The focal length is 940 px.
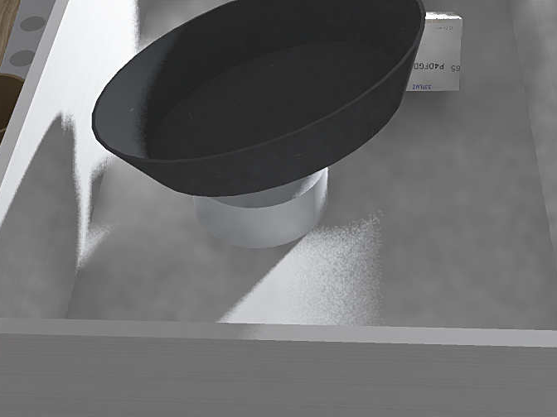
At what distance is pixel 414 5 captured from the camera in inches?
25.05

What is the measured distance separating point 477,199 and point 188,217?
24.2 centimetres

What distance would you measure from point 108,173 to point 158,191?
0.053 meters

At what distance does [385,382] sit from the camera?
0.522m

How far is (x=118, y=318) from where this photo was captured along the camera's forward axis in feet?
2.371

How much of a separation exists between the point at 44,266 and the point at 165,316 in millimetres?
103

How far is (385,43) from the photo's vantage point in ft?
2.223

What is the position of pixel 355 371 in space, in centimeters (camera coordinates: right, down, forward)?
(4.2, 9.0, 51.6)

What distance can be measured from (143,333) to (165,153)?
190 mm

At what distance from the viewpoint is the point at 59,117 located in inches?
27.80

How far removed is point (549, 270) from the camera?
28.83 inches

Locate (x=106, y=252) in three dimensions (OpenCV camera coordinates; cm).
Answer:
(-14.2, 3.6, 76.9)

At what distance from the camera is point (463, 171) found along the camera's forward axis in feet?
2.660

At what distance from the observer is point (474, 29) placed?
3.105 feet

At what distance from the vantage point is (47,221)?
0.682 metres

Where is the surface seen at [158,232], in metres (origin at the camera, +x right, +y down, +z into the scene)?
(-0.100, 0.020, 0.782)
